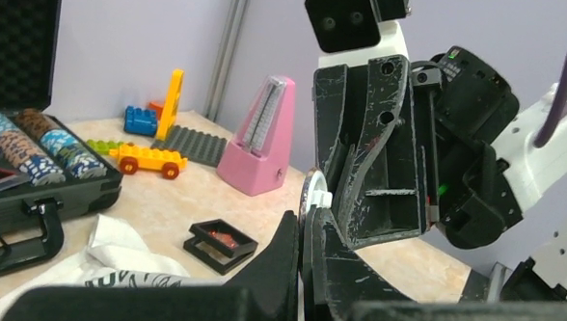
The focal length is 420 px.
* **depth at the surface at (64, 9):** 67.5 cm
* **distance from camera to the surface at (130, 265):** 44.0 cm
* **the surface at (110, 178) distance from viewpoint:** 54.5 cm
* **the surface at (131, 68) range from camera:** 83.1 cm
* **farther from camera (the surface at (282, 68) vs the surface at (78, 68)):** the surface at (282, 68)
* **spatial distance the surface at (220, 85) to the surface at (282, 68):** 17.6 cm
